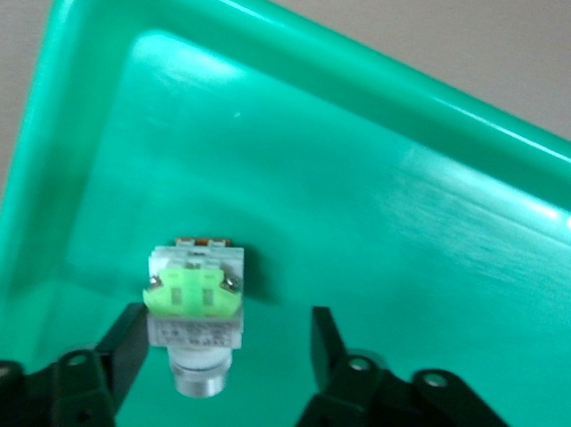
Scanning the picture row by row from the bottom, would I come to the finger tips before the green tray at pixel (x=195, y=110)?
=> yes
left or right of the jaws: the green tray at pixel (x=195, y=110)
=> left
